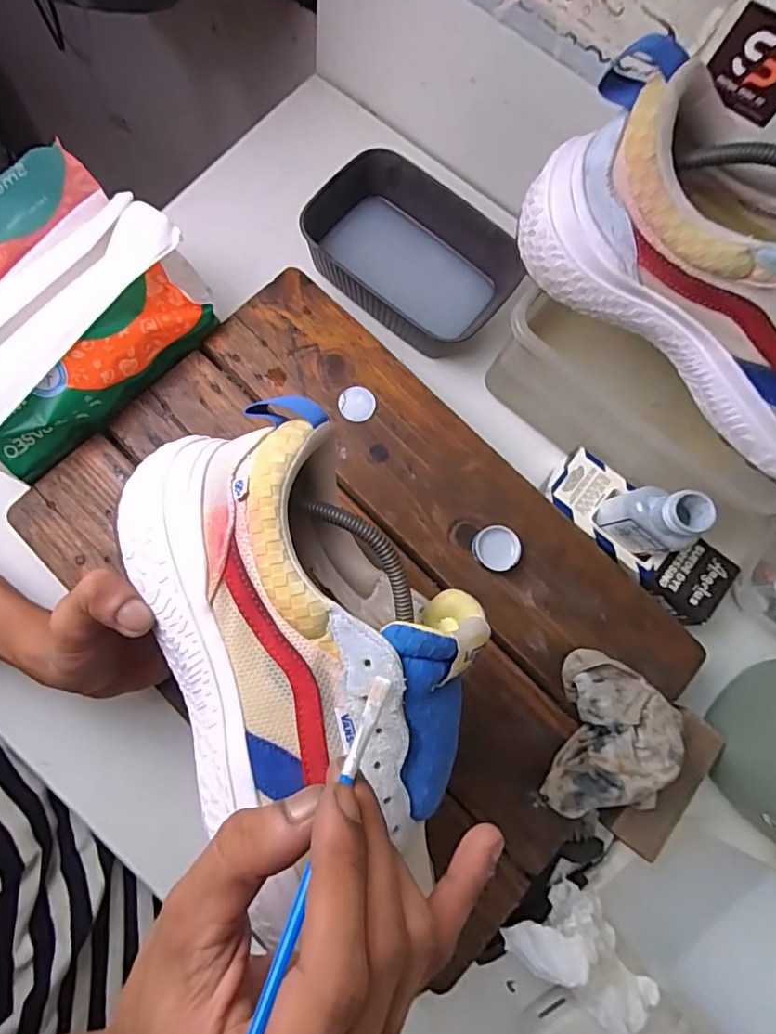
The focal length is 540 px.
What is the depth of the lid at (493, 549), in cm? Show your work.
Edges: (471, 549), (522, 549)
Physical size ≈ 3.6 cm
Size in the image = 522 − 471 = 51 px
Depth = focal length × physical size / size in the image = 540 × 3.6 / 51 = 38.1 cm
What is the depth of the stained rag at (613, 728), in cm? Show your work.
Edges: (582, 649), (582, 817)
Physical size ≈ 10.5 cm
Size in the image = 817 − 649 = 168 px
Depth = focal length × physical size / size in the image = 540 × 10.5 / 168 = 33.8 cm
